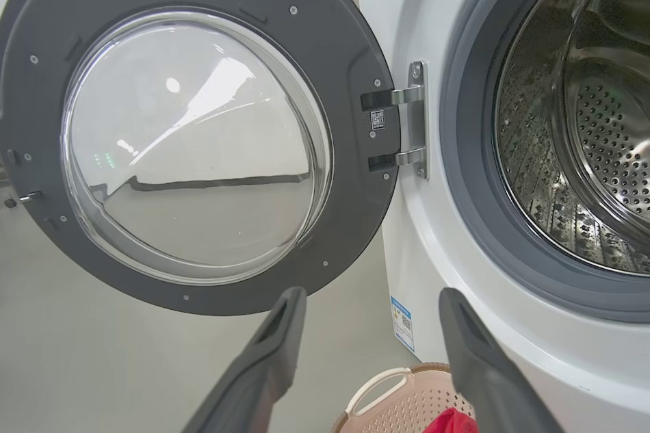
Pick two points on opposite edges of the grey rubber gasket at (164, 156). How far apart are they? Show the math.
True span ≈ 39.6 cm
Opposite edges: (2, 156), (377, 156)
Apparent span = 377 - 2 = 375 px
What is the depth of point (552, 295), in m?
0.328
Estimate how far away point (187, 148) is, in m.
0.330
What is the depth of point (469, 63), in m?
0.319
